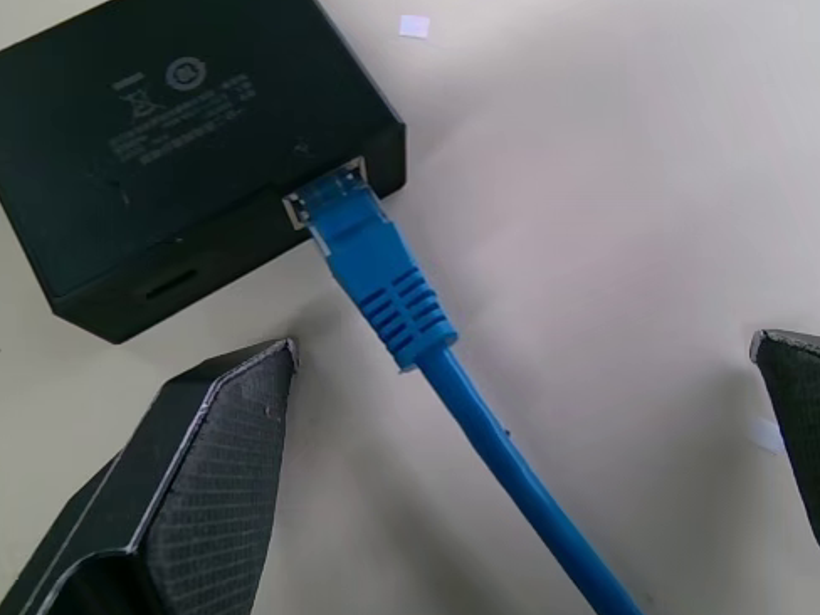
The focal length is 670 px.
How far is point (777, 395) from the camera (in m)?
0.092
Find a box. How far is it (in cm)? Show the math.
Pixel: (143, 135)
Edge pixels: (11, 220), (352, 54)
Apparent size = √((352 - 11)² + (220 - 54)²) = 379 px
True size ≈ 5.4 cm
Depth = focal length × true size / apparent size = 670 × 5.4 / 379 = 9.5 cm
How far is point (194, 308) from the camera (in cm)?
10.8
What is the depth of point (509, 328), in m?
0.108
